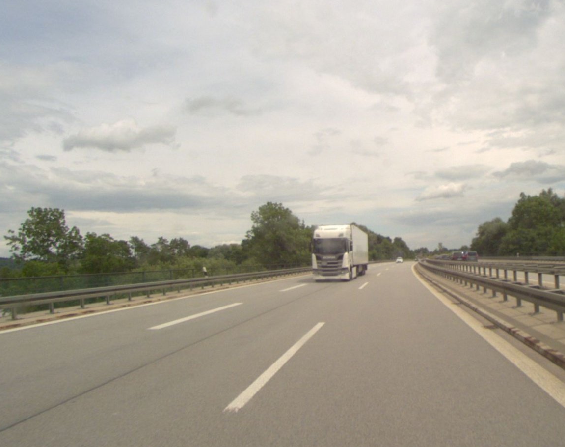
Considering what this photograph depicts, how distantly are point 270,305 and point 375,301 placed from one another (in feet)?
12.5

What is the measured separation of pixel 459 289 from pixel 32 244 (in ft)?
203

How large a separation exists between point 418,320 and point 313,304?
5832 millimetres

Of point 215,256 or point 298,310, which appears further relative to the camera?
point 215,256

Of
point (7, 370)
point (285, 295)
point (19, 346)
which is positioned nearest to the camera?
point (7, 370)

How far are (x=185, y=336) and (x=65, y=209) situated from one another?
62.4 metres

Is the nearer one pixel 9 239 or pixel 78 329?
pixel 78 329

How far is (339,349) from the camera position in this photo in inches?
309

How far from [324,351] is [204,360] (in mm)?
1984

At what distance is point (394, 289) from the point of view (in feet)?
68.8

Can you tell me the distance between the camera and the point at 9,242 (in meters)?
63.9

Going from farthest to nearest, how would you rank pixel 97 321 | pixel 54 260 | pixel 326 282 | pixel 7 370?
pixel 54 260 → pixel 326 282 → pixel 97 321 → pixel 7 370

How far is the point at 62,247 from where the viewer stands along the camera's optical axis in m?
66.2

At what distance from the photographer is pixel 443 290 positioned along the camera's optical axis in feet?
61.4

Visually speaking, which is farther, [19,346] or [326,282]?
[326,282]

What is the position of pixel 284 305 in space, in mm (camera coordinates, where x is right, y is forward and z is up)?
(236, 16029, -2950)

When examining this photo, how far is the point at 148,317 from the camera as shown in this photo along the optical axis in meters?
14.4

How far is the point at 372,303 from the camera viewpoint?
1526 cm

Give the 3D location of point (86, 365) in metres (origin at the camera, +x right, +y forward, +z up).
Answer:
(-3.07, 8.12, -2.38)

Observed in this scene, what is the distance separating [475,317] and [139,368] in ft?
24.7

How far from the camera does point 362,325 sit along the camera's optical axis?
1054 cm

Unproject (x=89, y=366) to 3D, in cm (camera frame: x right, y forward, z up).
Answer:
(-296, 795, -235)

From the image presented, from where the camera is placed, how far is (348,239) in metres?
29.7
